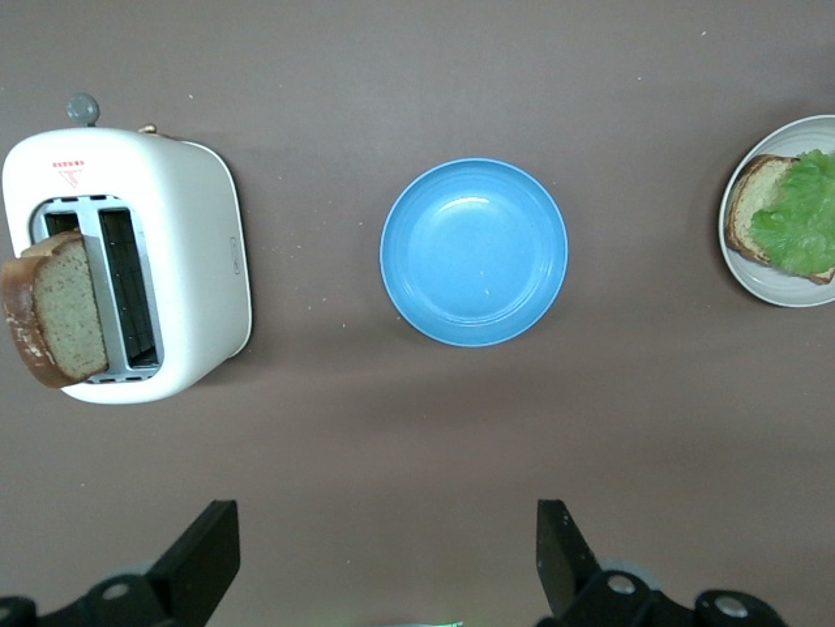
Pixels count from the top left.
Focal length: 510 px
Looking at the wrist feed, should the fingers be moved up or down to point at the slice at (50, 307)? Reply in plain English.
Up in the wrist-cam view.
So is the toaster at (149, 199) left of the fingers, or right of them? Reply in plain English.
Easy: left.
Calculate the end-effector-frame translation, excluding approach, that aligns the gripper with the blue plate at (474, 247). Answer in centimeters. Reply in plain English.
Go 6.6 cm right and 10.5 cm up.
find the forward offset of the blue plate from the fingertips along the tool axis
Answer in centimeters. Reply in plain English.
Approximately 39.4 cm.
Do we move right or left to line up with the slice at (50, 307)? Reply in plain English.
From what I can see, left.
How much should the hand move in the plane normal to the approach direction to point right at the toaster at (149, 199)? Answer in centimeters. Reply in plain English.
Move the gripper 19.9 cm left and 13.4 cm up.
